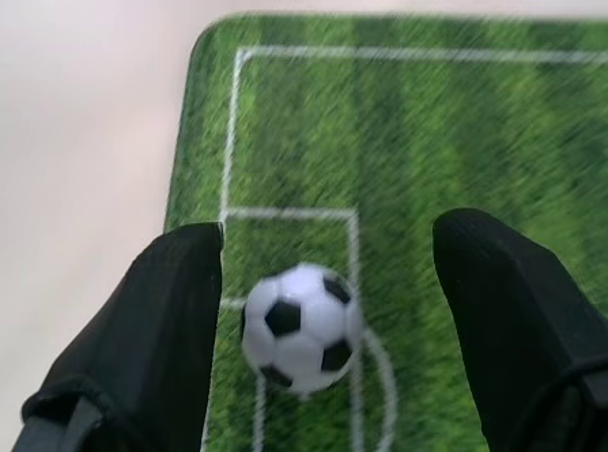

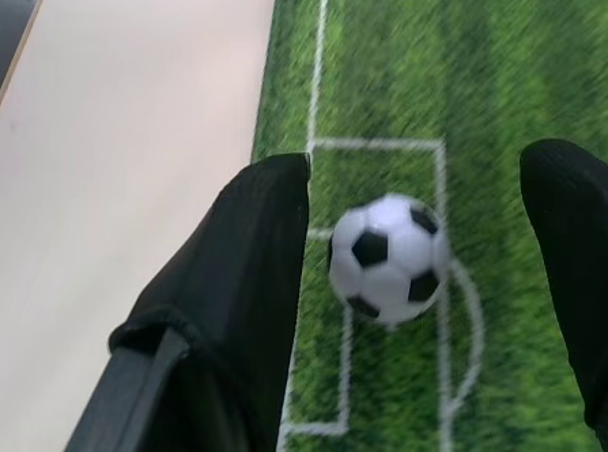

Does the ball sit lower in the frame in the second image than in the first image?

No

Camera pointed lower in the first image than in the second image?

No

